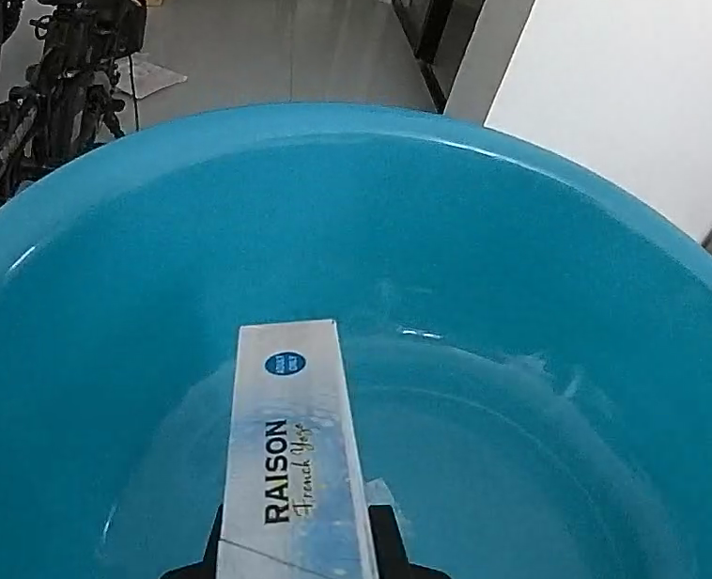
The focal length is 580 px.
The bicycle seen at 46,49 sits 95.3 cm from the camera.
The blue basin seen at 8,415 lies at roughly 13.3 cm from the camera.
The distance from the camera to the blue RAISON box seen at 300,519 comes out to 8.1 cm.
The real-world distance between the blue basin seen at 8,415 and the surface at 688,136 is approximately 178.5 cm.
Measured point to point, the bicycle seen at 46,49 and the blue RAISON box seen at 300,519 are 117.5 cm apart.
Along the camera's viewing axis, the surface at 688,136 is 146.4 cm out.
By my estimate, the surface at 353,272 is 24.7 cm from the camera.
